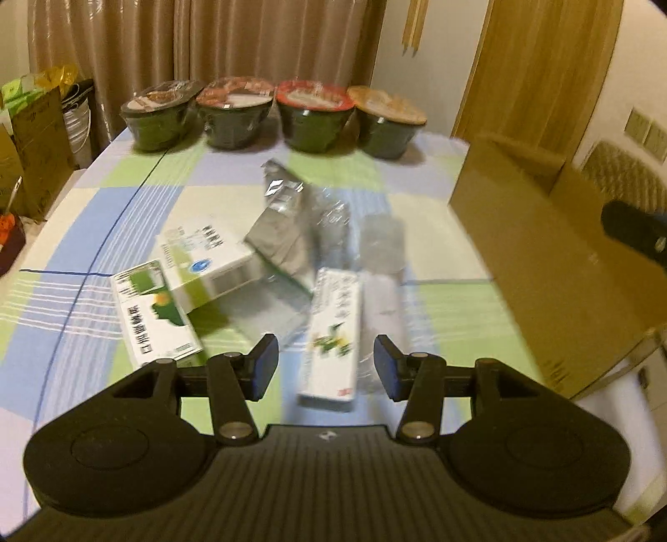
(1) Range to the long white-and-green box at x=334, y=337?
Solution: 23.8 cm
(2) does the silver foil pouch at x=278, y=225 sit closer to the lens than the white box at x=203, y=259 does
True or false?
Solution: False
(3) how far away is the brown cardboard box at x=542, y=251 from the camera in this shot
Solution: 25.7 cm
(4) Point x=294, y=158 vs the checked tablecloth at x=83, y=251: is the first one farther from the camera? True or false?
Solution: True
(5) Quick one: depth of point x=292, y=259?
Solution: 28.0 cm
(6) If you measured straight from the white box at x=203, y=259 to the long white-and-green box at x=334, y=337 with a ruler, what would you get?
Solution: 12.1 cm
